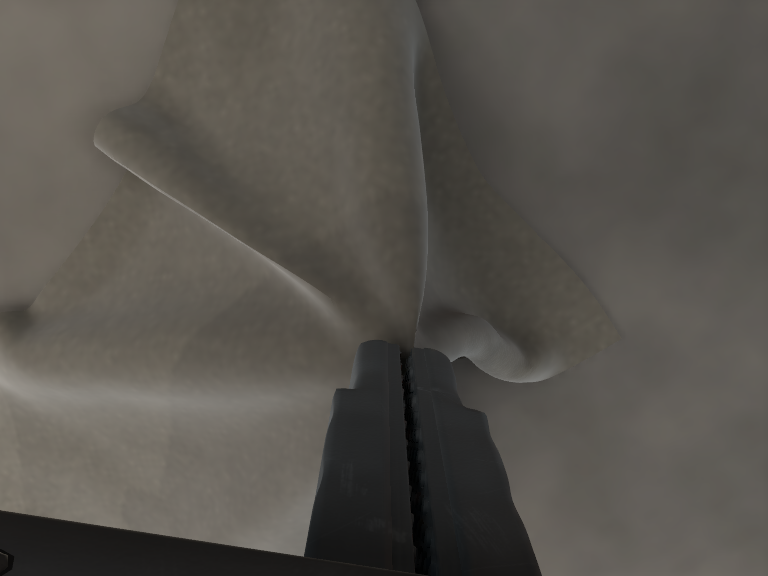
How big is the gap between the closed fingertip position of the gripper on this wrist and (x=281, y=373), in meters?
0.043

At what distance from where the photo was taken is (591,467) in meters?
0.275

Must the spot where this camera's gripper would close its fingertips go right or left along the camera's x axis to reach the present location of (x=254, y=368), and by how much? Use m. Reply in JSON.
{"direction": "left", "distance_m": 0.045}

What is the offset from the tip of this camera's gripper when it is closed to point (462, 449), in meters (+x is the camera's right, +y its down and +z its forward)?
(0.011, 0.004, -0.059)

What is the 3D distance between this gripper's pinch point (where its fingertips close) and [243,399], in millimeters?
66

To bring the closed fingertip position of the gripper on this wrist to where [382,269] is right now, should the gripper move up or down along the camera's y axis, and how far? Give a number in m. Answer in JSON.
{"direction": "up", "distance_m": 0.032}

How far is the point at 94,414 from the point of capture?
264 millimetres

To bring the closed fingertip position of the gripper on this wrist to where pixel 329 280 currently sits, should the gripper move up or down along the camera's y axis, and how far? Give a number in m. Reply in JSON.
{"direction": "up", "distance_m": 0.029}

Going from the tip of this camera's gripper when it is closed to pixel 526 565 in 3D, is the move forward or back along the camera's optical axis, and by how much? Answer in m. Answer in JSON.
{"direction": "back", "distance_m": 0.089}

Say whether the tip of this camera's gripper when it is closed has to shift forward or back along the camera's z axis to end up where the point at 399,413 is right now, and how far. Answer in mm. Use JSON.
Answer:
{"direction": "back", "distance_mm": 46}

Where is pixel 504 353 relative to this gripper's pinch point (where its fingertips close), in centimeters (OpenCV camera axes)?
(3.9, -0.3, 5.4)

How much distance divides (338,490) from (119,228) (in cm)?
18.6

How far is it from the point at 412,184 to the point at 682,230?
115 millimetres

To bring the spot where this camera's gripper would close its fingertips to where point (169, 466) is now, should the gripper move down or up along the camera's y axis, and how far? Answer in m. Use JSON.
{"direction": "down", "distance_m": 0.044}

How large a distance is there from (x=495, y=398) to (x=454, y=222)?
0.074 meters

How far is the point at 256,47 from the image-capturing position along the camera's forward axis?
0.229 metres

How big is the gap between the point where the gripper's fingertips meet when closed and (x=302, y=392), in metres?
0.040

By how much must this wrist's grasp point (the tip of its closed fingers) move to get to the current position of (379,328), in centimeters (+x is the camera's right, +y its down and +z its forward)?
(-0.5, -1.5, 0.3)

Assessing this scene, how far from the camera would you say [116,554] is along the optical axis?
0.219 feet

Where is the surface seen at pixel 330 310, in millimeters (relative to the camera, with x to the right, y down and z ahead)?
(-16, 7, 195)
